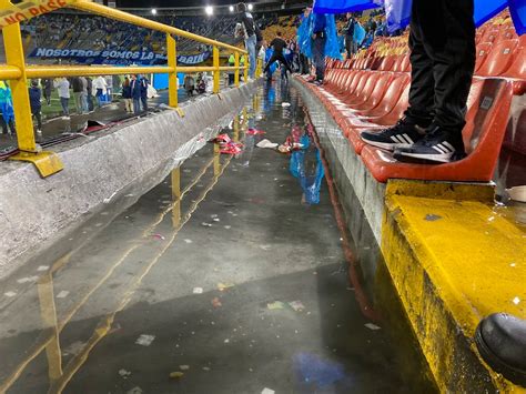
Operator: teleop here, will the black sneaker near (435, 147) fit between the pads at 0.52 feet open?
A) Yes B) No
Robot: A
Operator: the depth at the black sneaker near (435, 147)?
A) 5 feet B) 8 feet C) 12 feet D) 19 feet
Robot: B
